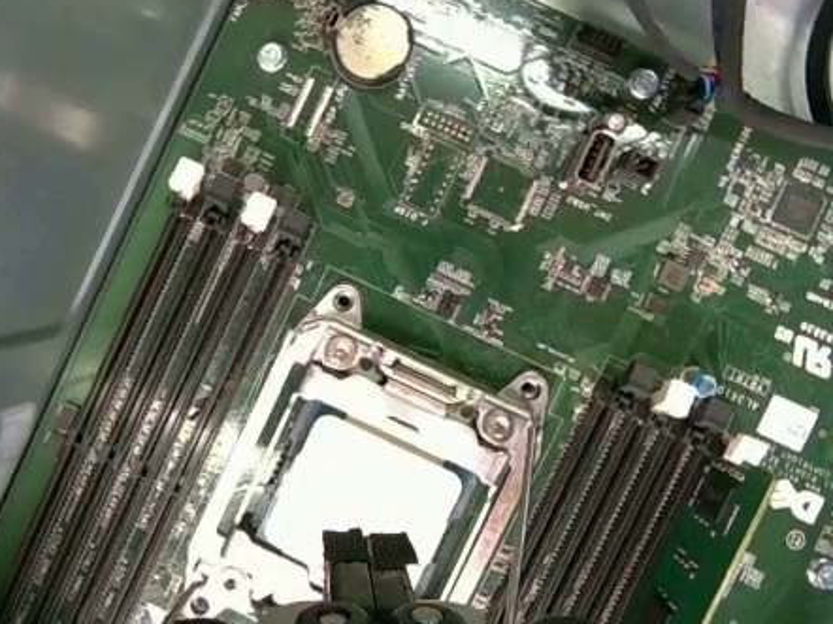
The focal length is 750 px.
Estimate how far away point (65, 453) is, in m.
0.205
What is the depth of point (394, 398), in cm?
19.7
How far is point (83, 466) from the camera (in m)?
0.208
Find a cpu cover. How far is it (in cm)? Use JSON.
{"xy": [464, 408], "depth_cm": 20.1}
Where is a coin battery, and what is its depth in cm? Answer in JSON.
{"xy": [374, 40], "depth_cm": 19.9}
